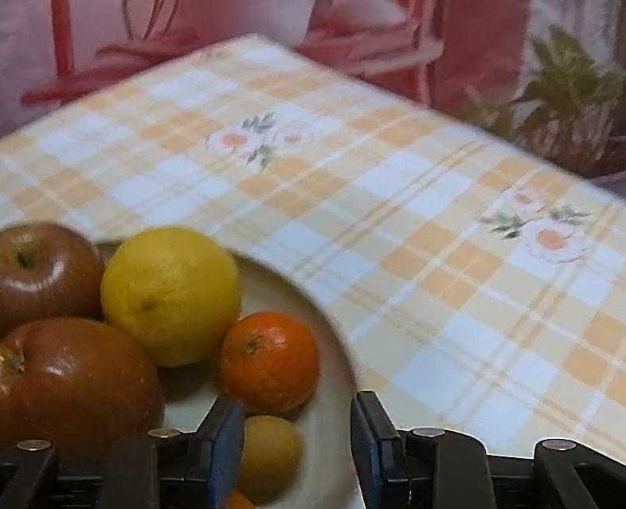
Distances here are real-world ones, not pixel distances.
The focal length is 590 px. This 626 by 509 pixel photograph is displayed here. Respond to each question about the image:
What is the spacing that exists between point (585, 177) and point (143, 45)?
63.8 centimetres

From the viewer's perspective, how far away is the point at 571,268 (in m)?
0.30

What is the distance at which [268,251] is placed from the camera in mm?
312

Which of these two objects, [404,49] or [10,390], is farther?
[404,49]

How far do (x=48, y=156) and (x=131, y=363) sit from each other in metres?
0.26

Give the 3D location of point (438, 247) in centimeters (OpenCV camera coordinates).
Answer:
(6.7, -0.4, 31.4)

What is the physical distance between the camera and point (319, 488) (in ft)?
0.64

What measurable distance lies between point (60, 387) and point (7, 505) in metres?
0.11

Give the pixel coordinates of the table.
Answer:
[564,332]

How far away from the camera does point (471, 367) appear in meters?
0.25

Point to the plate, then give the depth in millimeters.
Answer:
[325, 348], 228 millimeters

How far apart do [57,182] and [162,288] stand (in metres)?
0.20

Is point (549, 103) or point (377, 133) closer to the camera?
point (377, 133)

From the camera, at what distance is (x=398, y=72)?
2.175ft

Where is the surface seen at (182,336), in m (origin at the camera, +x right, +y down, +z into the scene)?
(-0.047, 0.030, 0.212)

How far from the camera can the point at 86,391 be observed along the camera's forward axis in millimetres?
173

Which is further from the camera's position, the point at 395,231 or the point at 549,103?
the point at 549,103

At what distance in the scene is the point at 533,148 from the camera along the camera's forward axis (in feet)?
2.54

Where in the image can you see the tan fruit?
(269, 456)

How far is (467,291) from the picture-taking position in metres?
0.29
